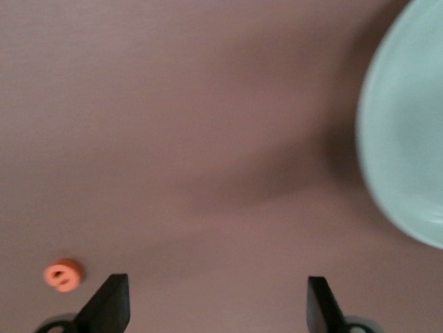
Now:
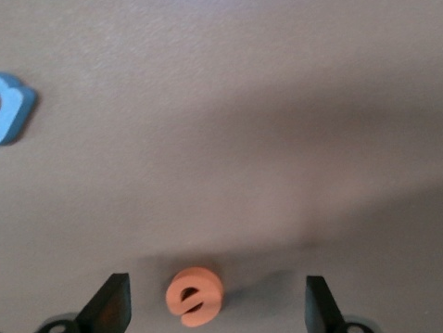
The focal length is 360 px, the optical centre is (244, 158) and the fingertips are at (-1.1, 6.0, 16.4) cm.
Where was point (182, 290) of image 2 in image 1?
[53, 272]
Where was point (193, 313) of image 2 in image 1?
[62, 285]
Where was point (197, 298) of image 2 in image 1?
[64, 277]
